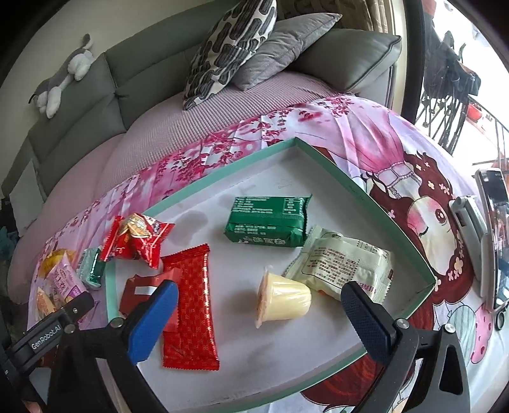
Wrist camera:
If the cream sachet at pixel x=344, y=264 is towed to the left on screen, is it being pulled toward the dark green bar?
yes
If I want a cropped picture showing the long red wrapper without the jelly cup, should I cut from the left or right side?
right
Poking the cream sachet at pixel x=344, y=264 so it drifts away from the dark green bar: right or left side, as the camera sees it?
left
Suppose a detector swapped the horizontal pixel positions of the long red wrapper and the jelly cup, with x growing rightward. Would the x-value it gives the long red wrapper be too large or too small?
too large
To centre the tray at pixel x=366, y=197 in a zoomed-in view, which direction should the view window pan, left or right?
right
